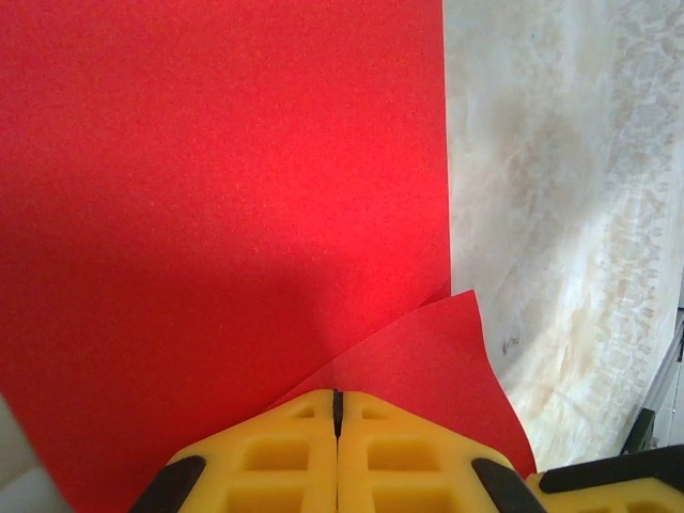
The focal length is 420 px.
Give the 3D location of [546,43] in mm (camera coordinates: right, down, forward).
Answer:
(75, -77, 147)

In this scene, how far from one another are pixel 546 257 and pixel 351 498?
15.4cm

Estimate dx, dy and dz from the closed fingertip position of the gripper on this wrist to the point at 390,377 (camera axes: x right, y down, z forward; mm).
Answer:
(14, -4, 16)

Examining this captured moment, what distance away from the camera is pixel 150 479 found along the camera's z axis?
0.07 metres

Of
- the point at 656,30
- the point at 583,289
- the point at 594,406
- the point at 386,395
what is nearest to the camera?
the point at 386,395

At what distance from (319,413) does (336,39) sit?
0.239 ft

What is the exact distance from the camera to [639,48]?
0.743 feet

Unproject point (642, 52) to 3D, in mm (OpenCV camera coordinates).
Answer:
(172, -116, 233)

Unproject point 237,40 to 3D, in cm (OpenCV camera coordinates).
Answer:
(-1.6, -3.6, 6.8)

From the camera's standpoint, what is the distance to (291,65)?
76 mm

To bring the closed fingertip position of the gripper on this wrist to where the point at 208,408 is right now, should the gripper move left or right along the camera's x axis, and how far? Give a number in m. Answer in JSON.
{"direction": "left", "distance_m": 0.024}

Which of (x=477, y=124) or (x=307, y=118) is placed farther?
(x=477, y=124)

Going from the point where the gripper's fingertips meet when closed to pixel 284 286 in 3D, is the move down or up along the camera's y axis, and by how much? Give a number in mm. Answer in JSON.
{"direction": "up", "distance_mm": 29}

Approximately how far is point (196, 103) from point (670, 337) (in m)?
0.60

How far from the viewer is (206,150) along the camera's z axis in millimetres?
68

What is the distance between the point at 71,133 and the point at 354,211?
0.181ft

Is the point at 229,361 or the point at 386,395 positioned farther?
the point at 386,395

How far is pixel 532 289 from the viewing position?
0.560 feet

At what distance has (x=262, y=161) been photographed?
7.5 centimetres

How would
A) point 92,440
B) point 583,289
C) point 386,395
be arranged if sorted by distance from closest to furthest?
1. point 92,440
2. point 386,395
3. point 583,289

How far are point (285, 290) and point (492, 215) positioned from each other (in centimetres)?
8.4

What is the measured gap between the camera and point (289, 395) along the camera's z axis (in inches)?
3.49

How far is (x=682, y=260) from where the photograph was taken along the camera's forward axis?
45.8cm

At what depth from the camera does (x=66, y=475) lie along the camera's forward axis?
0.06 meters

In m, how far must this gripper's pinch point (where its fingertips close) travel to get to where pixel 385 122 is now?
0.07

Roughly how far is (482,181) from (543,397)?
0.415ft

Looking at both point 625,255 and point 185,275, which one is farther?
point 625,255
